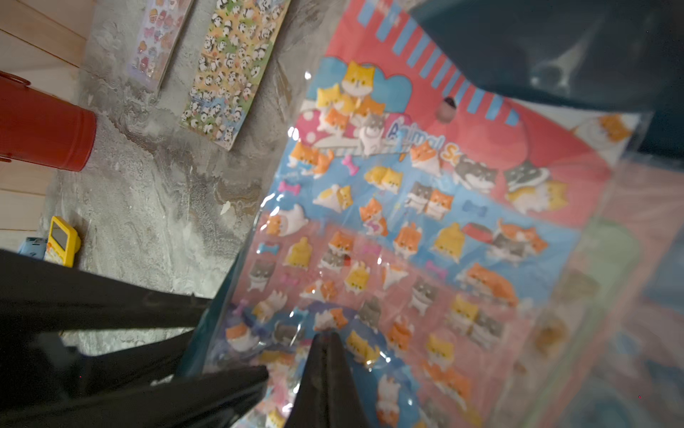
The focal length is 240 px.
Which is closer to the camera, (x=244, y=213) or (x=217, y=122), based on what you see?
(x=244, y=213)

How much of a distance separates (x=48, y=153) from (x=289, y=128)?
387mm

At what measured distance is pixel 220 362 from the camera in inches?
3.74

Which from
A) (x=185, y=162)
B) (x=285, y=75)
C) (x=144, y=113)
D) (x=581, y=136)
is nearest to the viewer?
(x=581, y=136)

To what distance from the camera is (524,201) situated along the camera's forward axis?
3.17 inches

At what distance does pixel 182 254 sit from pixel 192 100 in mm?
140

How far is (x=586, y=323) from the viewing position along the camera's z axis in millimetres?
85

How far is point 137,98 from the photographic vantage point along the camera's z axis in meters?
0.301

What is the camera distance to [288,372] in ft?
0.323

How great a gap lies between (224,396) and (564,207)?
124 mm

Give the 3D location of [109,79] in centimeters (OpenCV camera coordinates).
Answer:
(-32.6, -18.4, 35.8)

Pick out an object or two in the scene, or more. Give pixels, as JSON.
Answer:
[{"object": "top sheet", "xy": [407, 229]}]

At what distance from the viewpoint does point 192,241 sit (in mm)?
211

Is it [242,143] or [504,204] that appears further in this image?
[242,143]

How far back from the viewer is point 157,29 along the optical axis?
0.297m

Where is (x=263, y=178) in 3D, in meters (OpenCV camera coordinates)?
(-0.049, -0.023, 0.179)

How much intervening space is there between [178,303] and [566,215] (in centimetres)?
14.7

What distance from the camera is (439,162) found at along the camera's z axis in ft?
0.286
